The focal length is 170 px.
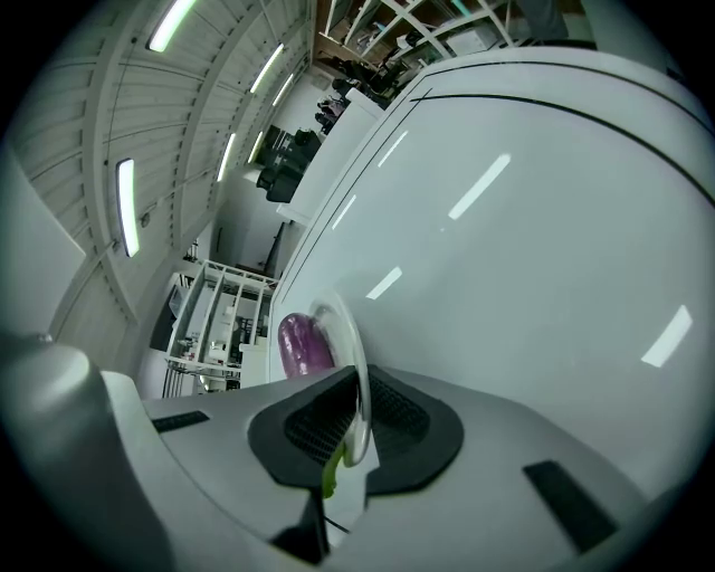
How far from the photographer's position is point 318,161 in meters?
0.354

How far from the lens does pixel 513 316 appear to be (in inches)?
2.36

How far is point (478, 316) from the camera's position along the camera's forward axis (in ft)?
0.240

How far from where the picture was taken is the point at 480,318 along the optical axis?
0.237ft

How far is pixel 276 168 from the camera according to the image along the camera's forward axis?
1.343 m

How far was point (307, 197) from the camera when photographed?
1.334 feet

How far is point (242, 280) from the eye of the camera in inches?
118.24

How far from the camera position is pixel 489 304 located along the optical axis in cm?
7.0
